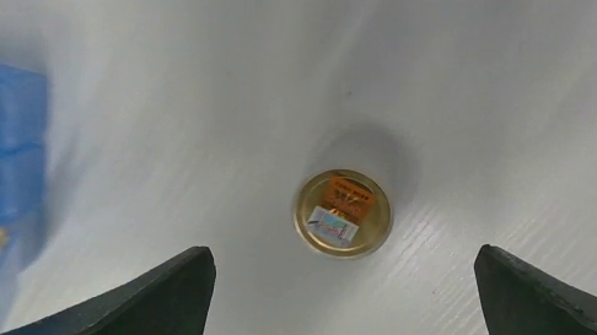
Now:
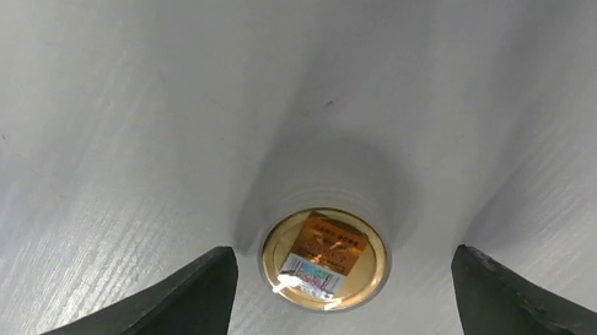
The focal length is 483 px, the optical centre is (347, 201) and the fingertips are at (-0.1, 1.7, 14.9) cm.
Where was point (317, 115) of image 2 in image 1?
[340, 103]
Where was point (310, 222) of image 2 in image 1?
[332, 181]
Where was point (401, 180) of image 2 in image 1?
[402, 154]
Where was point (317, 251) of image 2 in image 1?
[337, 204]
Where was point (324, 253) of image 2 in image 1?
[342, 206]
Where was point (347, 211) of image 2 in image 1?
[361, 173]
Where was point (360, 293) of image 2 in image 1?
[369, 243]
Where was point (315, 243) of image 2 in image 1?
[335, 197]
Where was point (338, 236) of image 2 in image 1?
[353, 191]
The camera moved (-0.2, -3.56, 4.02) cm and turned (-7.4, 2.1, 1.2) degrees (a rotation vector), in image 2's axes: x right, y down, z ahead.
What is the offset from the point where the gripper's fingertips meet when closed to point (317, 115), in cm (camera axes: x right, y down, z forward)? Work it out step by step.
Same point in image 1: (340, 103)
Lens distortion: small
Without the rotation = (340, 103) rotated by (7.4, -2.1, -1.2) degrees = (319, 36)
Shift in y = 36 - 115 = -79 px
Pixels from centre = 36 - 201 = -165 px
Depth = (focal length * move down - pixels from centre * move ahead) / shift = (483 * (-3.56) - (-165) * 4.02) / (-79) = (-1719.48 - (-663.3)) / (-79) = -1056.18 / (-79) = 13.4 cm
Right of the camera = (x - centre x) * depth / focal length = (317 - 347) * 13.4 / 483 = -0.8 cm
Down from the camera = (y - centre y) * depth / focal length = (115 - 201) * 13.4 / 483 = -2.4 cm
From the fingertips = (right, down, depth) - fingertips = (-0.8, -2.4, 13.4) - (-0.1, 1.7, 14.9) = (-0.7, -4.1, -1.5) cm
Between the fingers? no
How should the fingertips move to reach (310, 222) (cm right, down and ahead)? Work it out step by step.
Same point in image 1: (332, 181)
Lens distortion: small
Without the rotation = (332, 181) rotated by (7.4, -2.1, -1.2) degrees = (313, 118)
Shift in y = 118 - 222 = -104 px
Pixels from centre = 118 - 201 = -83 px
Depth = (focal length * move down - pixels from centre * move ahead) / shift = (483 * (-3.56) - (-83) * 4.02) / (-104) = (-1719.48 - (-333.66)) / (-104) = -1385.82 / (-104) = 13.3 cm
Right of the camera = (x - centre x) * depth / focal length = (310 - 347) * 13.3 / 483 = -1.0 cm
Down from the camera = (y - centre y) * depth / focal length = (222 - 201) * 13.3 / 483 = 0.6 cm
From the fingertips = (right, down, depth) - fingertips = (-1.0, 0.6, 13.3) - (-0.1, 1.7, 14.9) = (-0.9, -1.1, -1.6) cm
Between the fingers? no
